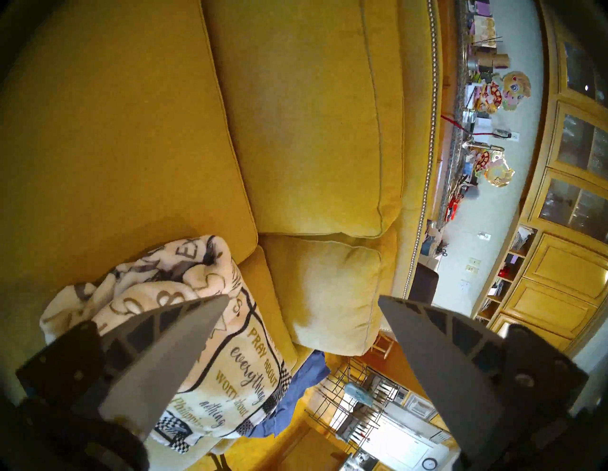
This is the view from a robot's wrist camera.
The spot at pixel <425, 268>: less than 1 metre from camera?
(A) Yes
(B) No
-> B
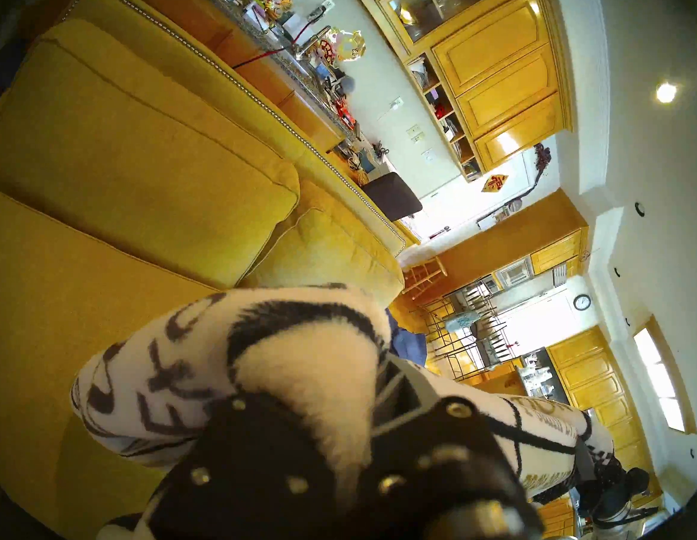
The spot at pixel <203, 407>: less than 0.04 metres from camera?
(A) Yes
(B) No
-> B
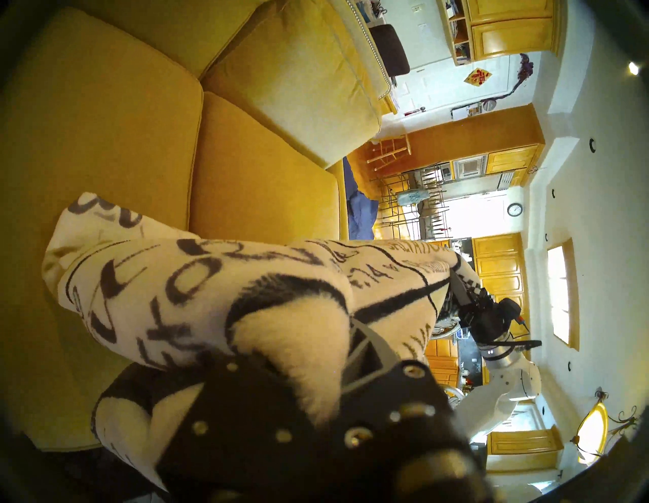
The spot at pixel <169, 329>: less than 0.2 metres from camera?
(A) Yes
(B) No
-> A
